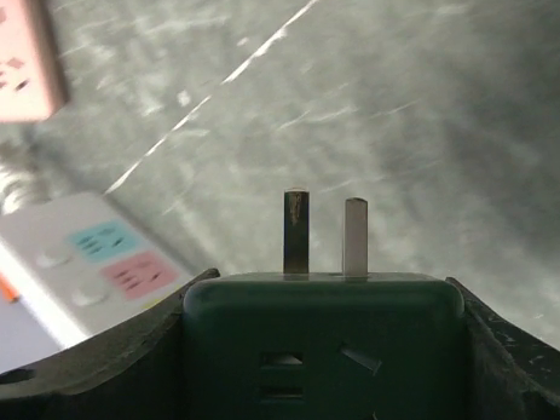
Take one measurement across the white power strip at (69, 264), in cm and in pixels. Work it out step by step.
Physical span ≈ 7.9 cm
Edge pixels: (25, 303), (124, 219)
Span in pixels = √((124 − 25)² + (303 − 219)²) = 130 px
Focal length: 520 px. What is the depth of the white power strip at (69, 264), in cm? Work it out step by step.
Distance = focal length × physical span ÷ span in pixels = 520 × 7.9 ÷ 130 = 31.6 cm
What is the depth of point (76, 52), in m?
0.332
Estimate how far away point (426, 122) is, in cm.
18.6
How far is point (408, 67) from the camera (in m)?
0.183
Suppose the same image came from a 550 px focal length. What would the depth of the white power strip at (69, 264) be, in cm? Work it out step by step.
Distance = focal length × physical span ÷ span in pixels = 550 × 7.9 ÷ 130 = 33.4 cm
